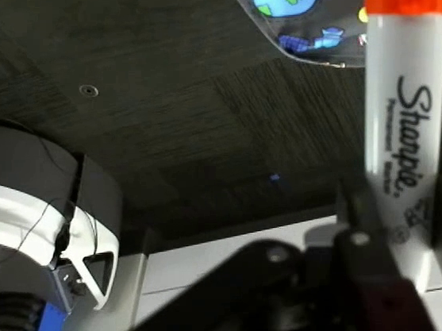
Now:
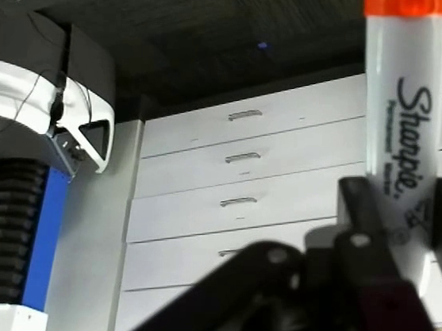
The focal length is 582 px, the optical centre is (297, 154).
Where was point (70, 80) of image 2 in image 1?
[78, 210]
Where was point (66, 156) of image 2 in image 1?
[65, 291]
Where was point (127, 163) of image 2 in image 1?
[126, 299]
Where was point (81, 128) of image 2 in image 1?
[85, 260]
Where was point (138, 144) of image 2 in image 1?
[140, 280]
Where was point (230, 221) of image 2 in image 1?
out of view
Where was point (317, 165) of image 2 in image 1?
hidden
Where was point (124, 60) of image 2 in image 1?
[133, 191]
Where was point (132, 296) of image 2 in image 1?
out of view
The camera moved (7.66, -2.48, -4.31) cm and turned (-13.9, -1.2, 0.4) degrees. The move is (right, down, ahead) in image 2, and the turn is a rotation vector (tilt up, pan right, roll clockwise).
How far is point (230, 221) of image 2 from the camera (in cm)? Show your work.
Same point in image 1: out of view, so can't triangulate
Depth by eye ~ 191.1 cm
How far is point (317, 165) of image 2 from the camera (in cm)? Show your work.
Same point in image 1: hidden, so can't triangulate
Depth by eye ~ 185.7 cm
